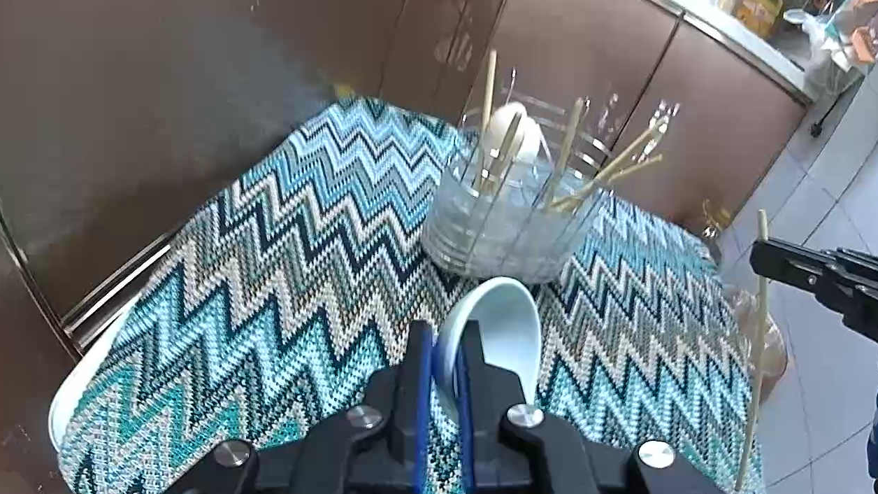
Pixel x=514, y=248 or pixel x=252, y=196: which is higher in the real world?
pixel x=514, y=248
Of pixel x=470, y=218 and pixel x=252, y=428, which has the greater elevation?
pixel x=470, y=218
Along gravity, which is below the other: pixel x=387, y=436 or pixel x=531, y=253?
pixel x=531, y=253
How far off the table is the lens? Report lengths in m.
0.272 meters
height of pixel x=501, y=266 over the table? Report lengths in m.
0.020 meters
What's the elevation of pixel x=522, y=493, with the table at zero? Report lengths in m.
0.199 meters
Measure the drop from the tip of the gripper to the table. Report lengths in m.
0.165 meters
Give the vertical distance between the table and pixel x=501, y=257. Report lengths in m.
0.031 meters
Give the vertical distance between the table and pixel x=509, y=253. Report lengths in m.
0.039 meters
